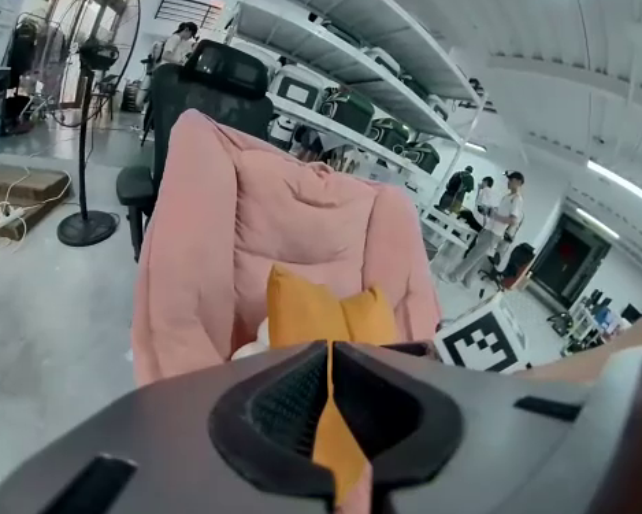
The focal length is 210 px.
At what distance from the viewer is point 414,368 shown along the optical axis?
0.073 meters

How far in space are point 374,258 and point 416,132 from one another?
2048 mm

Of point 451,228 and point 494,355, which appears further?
point 451,228

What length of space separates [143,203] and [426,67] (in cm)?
204.3

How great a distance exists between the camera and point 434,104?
4.361ft

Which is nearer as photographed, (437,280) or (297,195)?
(297,195)

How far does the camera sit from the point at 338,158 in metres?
2.654

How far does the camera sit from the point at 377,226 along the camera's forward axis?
56.4cm

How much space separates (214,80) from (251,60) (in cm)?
17.4

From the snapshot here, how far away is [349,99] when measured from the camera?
109.3cm

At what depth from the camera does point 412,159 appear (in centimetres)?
155.5

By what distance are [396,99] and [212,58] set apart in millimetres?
1285

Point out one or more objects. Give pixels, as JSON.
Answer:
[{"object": "strip light", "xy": [637, 191]}]

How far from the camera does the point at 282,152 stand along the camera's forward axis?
0.411m

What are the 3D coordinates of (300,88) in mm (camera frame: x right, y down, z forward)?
(-131, -997, 1004)

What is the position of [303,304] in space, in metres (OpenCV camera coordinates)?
(-0.027, 0.073, 0.314)

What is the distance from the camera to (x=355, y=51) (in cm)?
79.4

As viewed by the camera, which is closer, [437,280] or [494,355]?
[494,355]
